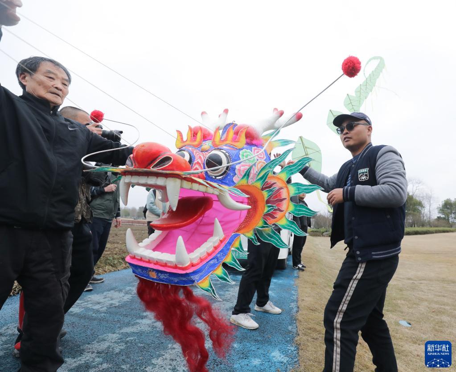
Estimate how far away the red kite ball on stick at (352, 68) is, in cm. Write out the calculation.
Edge pixels: (351, 55), (351, 77)
True size ≈ 14.0 cm
Size in the image = 77 - 55 = 22 px
Focal length ≈ 290 px
Distance = focal length · true size / size in the image = 290 · 14.0 / 22 = 184.5 cm
